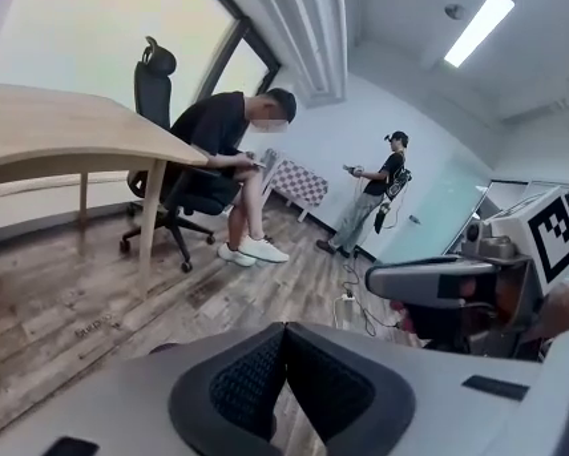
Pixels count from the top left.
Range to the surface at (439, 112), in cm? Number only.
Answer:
235.0
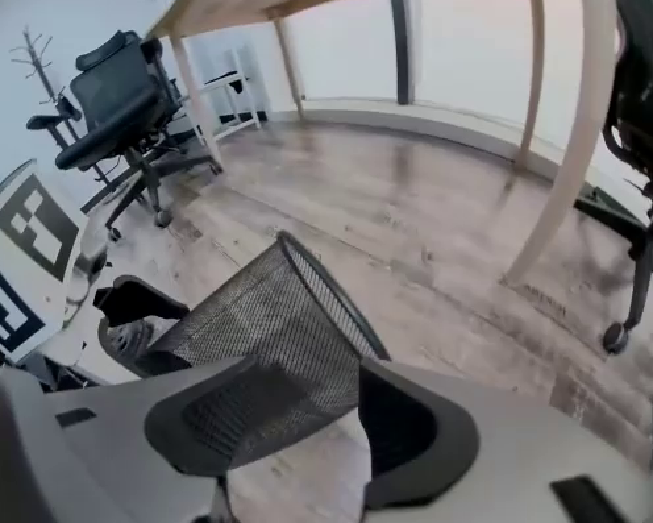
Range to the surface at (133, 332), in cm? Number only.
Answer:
31.9
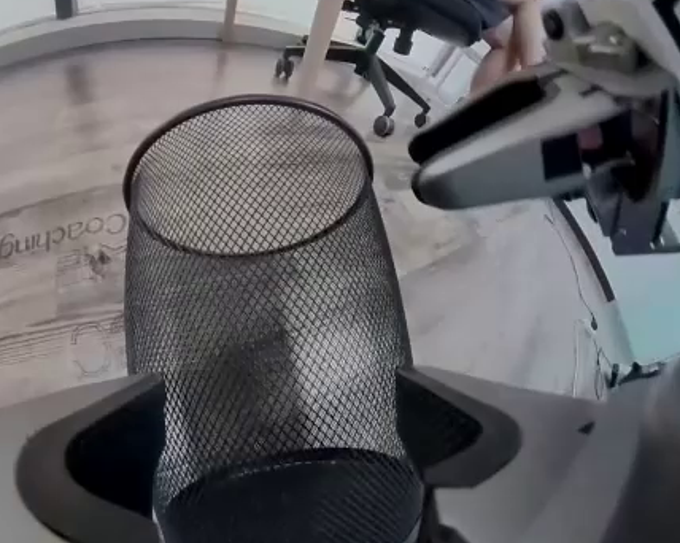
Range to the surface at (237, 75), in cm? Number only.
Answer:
54.8
